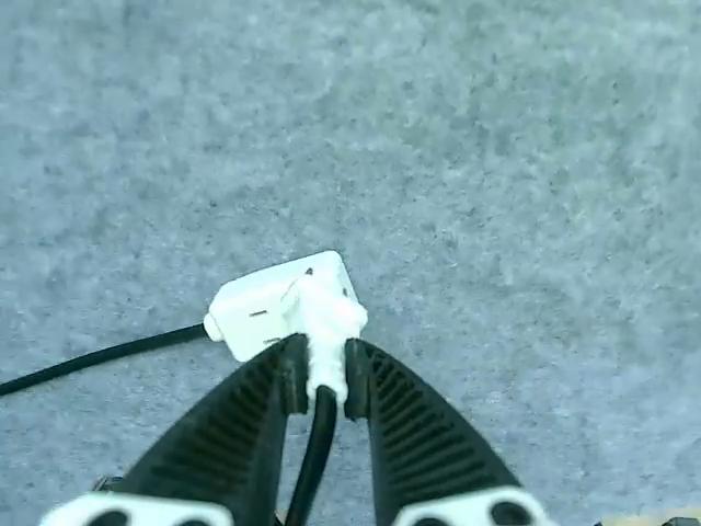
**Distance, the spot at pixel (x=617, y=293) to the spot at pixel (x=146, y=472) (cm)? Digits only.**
17.4

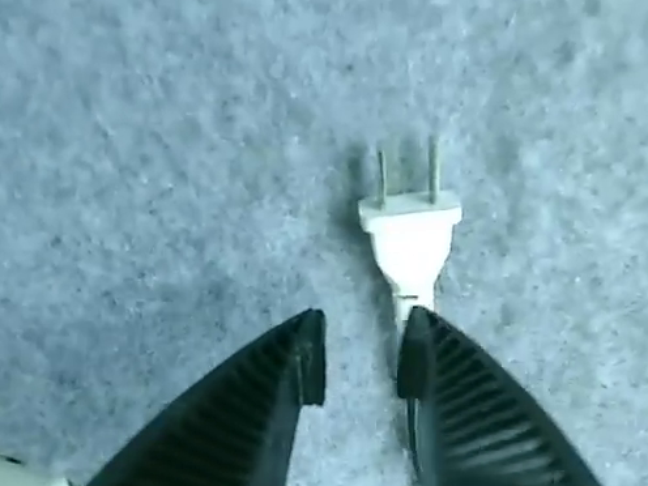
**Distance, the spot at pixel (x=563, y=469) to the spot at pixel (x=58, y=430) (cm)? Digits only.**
13.2

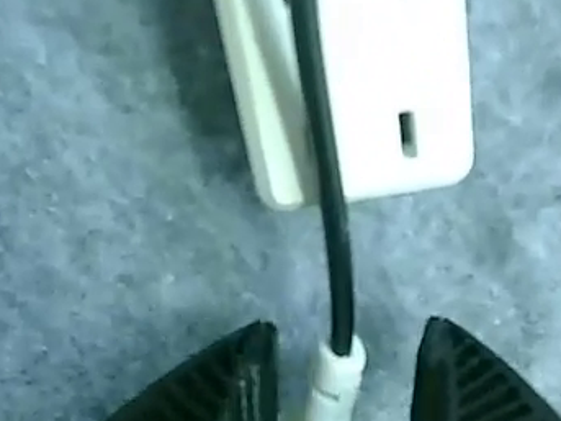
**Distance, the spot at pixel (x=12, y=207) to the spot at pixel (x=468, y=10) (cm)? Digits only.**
7.7

